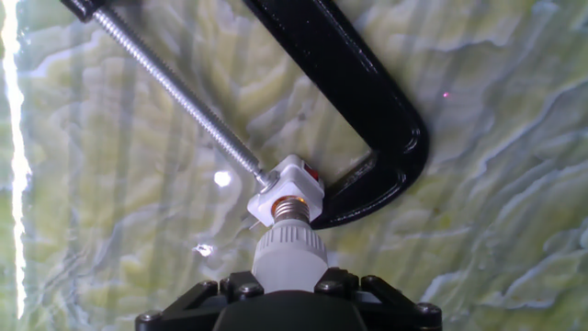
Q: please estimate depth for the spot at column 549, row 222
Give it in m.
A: approx. 0.381 m
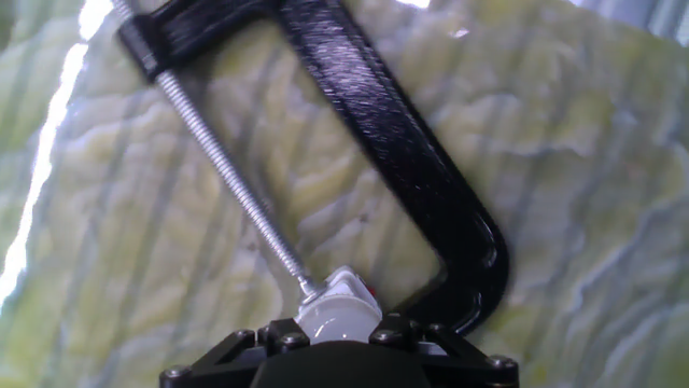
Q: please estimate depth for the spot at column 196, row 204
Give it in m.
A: approx. 0.331 m
